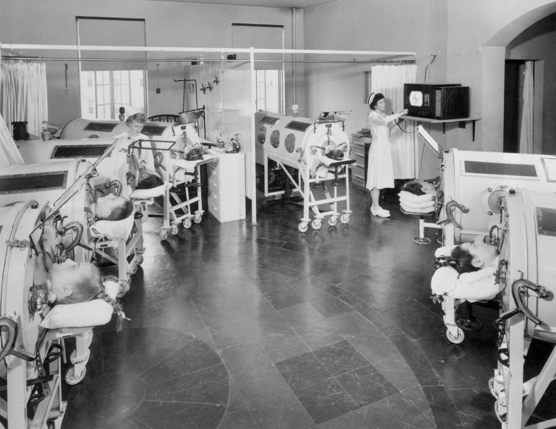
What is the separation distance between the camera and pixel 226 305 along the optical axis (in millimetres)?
4656

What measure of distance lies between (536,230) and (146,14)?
30.9 ft

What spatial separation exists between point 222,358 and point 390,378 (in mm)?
1138

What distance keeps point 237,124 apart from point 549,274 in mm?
5467

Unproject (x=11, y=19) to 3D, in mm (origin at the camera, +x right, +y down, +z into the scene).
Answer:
(-4540, -3320, 9445)

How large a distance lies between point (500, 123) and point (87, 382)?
6.30 meters

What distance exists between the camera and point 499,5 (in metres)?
6.85

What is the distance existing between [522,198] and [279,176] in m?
5.70

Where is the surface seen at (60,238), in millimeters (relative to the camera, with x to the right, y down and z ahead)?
(-1242, 139, 3162)

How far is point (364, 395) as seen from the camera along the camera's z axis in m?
3.36

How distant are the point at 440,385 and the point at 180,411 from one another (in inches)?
62.9

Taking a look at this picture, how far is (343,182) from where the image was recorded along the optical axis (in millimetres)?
9609

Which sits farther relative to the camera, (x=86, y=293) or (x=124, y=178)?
(x=124, y=178)

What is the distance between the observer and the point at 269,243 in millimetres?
6324

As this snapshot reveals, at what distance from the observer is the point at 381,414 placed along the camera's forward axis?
10.4ft

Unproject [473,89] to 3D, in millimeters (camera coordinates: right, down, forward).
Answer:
(2633, -1685, 7457)

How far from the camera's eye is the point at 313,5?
1113 centimetres

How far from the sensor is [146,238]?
655cm

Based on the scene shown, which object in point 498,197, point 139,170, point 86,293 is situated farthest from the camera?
point 139,170

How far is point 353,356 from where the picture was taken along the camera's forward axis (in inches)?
150

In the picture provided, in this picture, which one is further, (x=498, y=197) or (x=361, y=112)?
(x=361, y=112)

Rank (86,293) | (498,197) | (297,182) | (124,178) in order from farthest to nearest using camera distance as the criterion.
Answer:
(297,182) → (124,178) → (498,197) → (86,293)
